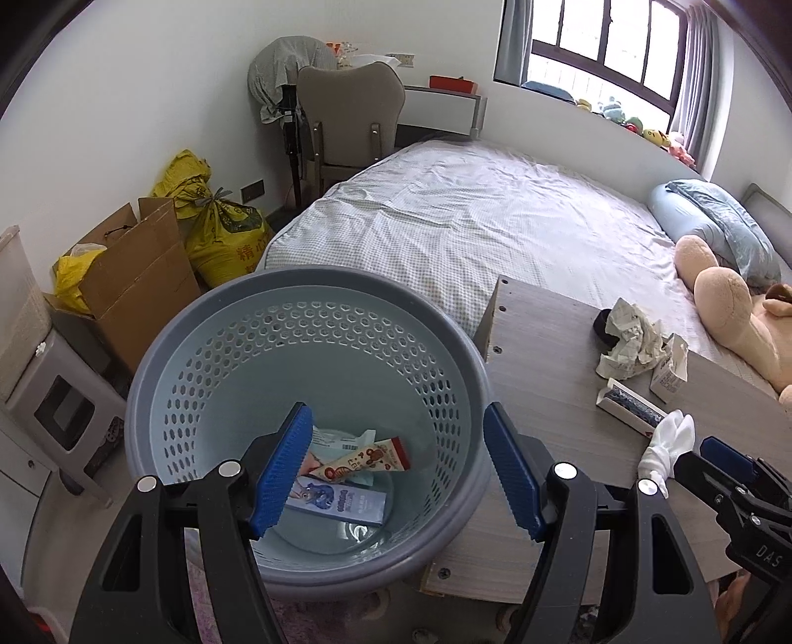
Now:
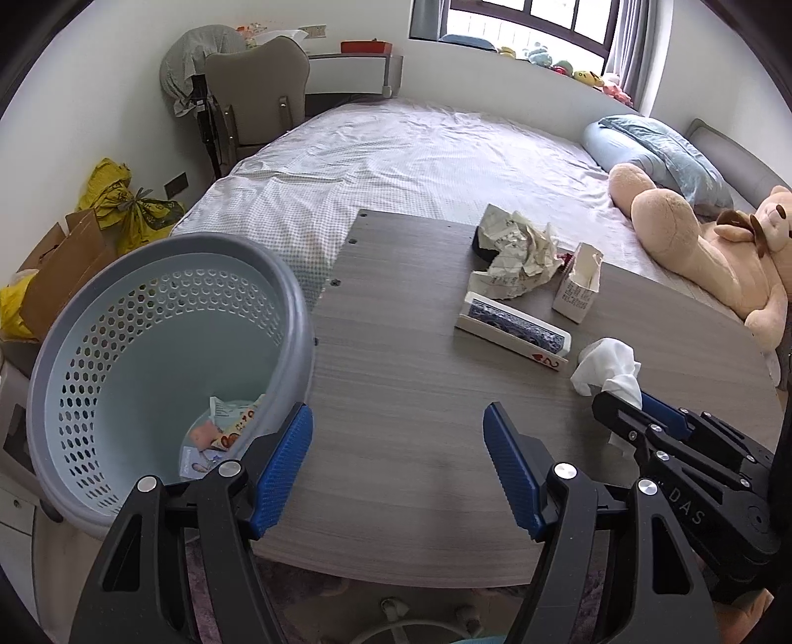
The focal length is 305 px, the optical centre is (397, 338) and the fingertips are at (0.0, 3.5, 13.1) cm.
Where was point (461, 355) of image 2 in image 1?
[599, 428]
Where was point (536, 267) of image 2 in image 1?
[647, 356]
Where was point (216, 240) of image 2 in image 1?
[368, 279]
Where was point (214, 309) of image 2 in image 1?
[345, 345]
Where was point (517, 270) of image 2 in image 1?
[635, 358]
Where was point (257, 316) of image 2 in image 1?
[398, 361]
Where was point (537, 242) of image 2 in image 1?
[649, 335]
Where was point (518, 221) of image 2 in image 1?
[639, 316]
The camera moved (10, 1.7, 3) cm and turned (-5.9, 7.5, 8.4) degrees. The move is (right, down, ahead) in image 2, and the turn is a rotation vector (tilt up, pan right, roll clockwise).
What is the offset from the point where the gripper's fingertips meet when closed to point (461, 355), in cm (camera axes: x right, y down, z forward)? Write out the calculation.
In image 1: (599, 428)
Lens distortion: too large to triangulate
Depth by eye ~ 20.2 cm
Right of the camera = (x - centre x) * depth / focal length = (461 - 397) * 20.2 / 305 = 4.2 cm
Down from the camera = (y - centre y) * depth / focal length = (355 - 338) * 20.2 / 305 = 1.1 cm
Offset = (right, down, depth) - fingertips = (4.2, 1.1, 20.2) - (0.0, 3.5, 13.1) = (4.2, -2.4, 7.1) cm
If I closed now, would that point be between the fingertips? no
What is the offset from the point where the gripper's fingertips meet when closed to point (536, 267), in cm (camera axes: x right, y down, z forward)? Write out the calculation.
In image 1: (647, 356)
Lens distortion: too large to triangulate
Depth by eye ~ 22.2 cm
Right of the camera ~ 11.2 cm
Down from the camera ~ -5.7 cm
Offset = (right, down, depth) - fingertips = (11.2, -5.7, 22.2) - (0.0, 3.5, 13.1) = (11.2, -9.2, 9.1) cm
If I closed now, would that point be between the fingertips? no
